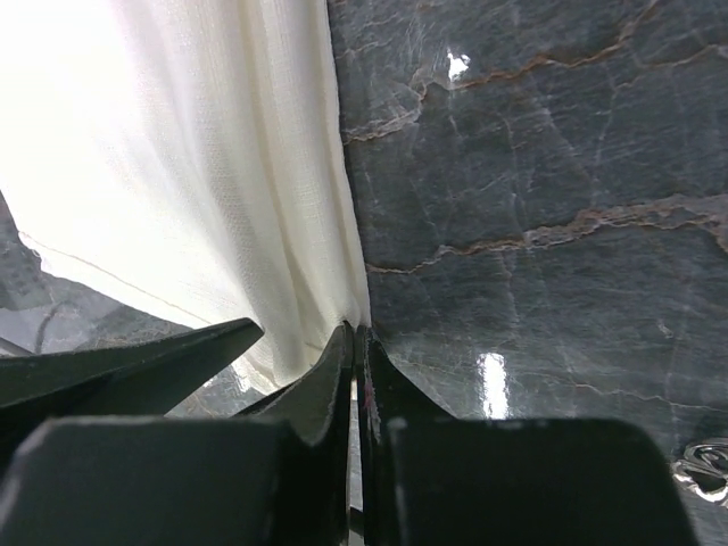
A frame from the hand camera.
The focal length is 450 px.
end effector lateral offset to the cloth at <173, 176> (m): left by 0.066
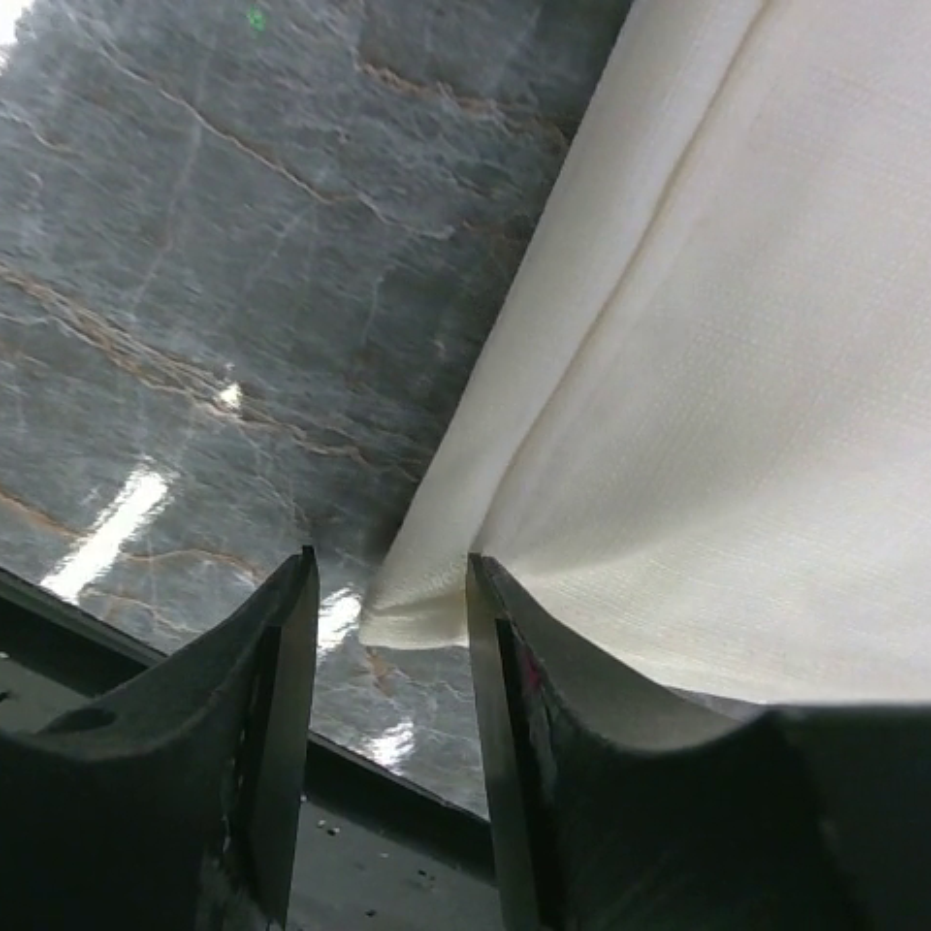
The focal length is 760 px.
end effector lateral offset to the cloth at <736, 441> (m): right by 0.065
